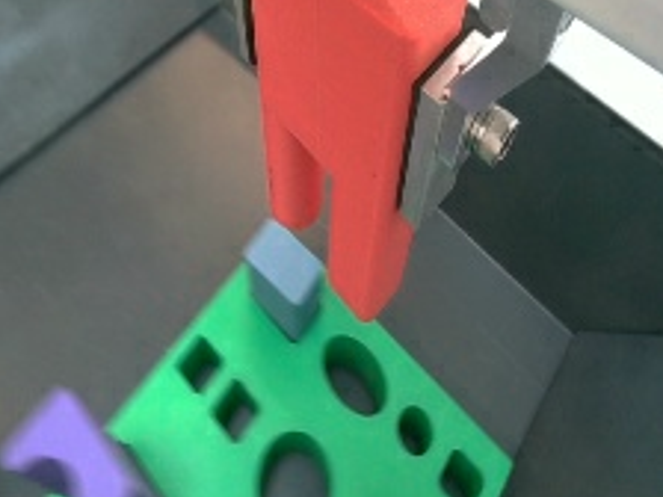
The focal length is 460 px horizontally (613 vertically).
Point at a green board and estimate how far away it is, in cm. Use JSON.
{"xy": [214, 421], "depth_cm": 33.1}
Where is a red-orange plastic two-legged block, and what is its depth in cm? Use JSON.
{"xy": [350, 13], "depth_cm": 11.1}
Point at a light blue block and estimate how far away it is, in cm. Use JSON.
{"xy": [285, 276], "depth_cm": 32.7}
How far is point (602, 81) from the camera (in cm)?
34.7
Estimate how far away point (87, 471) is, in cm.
22.3
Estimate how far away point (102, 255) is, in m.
0.44
